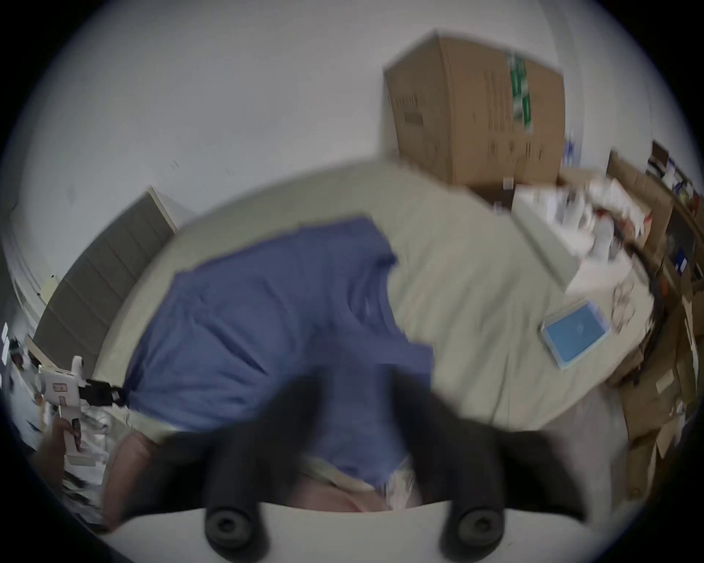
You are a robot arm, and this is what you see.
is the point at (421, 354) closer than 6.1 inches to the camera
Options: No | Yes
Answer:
No
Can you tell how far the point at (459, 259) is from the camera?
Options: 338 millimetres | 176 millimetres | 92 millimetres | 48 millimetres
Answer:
338 millimetres
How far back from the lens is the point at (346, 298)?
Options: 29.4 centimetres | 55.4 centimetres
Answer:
29.4 centimetres
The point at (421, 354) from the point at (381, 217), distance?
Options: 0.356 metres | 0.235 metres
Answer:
0.356 metres
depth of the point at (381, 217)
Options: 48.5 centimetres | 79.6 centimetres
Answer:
48.5 centimetres
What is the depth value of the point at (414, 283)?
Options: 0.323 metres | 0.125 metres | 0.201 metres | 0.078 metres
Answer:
0.323 metres
